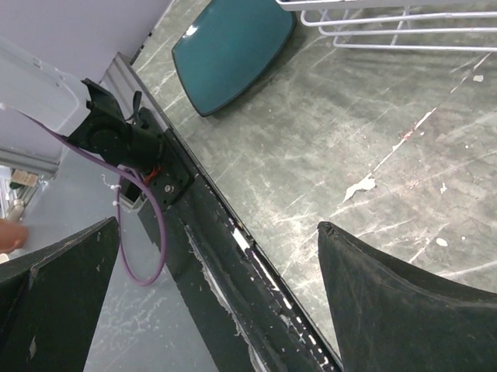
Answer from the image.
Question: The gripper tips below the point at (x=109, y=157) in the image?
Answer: yes

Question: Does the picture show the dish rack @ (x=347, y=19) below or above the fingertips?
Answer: above

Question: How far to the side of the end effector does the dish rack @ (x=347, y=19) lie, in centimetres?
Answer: right 13.7

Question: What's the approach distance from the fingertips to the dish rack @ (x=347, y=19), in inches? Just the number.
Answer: 11.9

